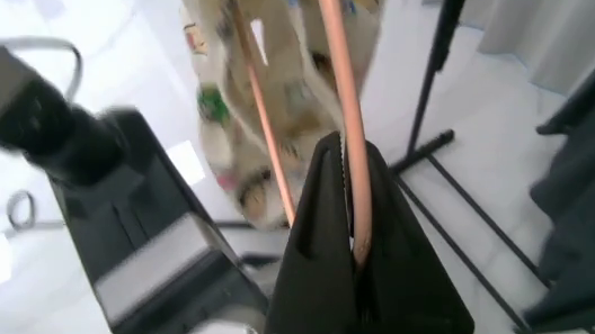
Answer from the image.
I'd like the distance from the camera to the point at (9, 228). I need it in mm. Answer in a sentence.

Along the camera's viewing axis, the point at (9, 228) is 1297 mm out.

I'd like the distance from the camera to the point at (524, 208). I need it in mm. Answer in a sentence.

Along the camera's viewing axis, the point at (524, 208) is 1117 mm out.

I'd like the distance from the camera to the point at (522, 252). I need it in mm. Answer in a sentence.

Along the camera's viewing axis, the point at (522, 252) is 1051 mm out.

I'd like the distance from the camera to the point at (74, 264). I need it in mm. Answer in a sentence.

Along the camera's viewing axis, the point at (74, 264) is 1189 mm out.

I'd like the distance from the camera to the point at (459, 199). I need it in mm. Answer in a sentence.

Along the camera's viewing axis, the point at (459, 199) is 1157 mm out.

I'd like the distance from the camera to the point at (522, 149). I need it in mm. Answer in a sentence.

Along the camera's viewing axis, the point at (522, 149) is 1213 mm out.

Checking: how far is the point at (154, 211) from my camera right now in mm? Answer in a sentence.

The distance from the camera to the point at (154, 211) is 453 mm.

